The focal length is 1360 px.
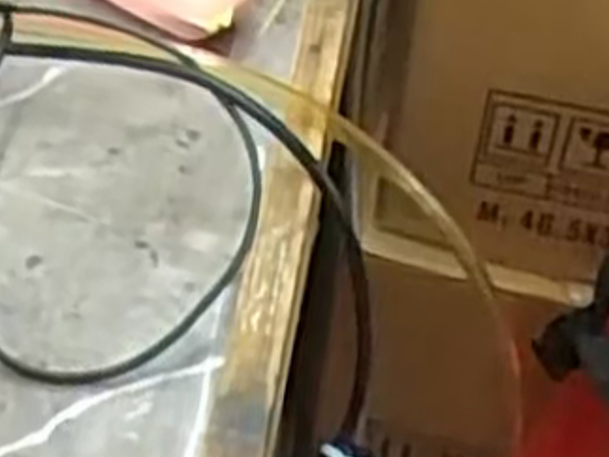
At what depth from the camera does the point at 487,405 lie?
3.451 feet

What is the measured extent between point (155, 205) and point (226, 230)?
3.0 cm

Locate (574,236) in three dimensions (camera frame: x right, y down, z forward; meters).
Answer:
(0.180, 0.004, 0.945)

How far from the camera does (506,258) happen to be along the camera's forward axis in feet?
3.17

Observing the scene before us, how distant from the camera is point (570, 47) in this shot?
0.83m

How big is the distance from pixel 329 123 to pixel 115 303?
0.11 m

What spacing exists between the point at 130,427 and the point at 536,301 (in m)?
0.55

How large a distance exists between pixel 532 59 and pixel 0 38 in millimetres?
411

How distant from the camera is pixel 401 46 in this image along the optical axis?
0.87 m

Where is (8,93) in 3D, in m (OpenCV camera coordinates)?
(-0.126, -0.057, 0.567)

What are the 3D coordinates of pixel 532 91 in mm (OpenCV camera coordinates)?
(141, -86, 861)

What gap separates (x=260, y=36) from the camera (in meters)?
0.61

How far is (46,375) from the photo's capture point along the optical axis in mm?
467

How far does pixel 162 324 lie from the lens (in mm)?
488

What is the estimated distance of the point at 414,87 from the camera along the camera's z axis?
2.858ft

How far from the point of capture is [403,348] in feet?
3.36

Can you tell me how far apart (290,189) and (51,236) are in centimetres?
9.2

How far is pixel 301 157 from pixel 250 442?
4.85 inches
